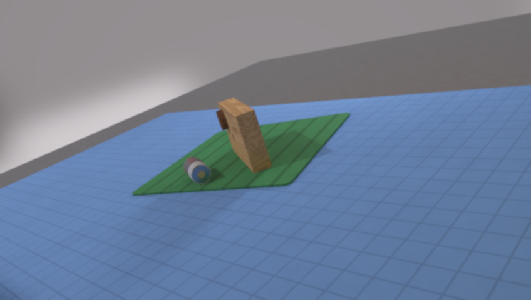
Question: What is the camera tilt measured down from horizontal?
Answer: 17 degrees

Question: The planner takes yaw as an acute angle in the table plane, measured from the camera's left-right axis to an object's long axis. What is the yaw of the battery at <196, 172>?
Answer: 68 degrees

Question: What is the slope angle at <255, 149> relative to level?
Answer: 90 degrees

